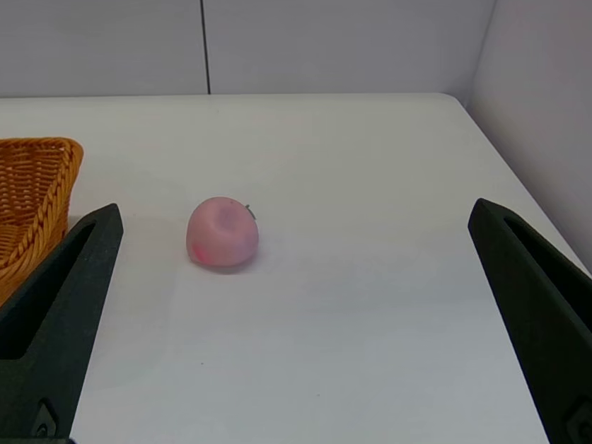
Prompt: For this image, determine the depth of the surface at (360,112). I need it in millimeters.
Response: 629 mm

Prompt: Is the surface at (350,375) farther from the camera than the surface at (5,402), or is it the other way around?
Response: the surface at (350,375)

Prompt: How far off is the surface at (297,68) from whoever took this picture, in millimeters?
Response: 651 mm

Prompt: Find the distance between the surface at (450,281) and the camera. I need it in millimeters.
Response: 382 mm

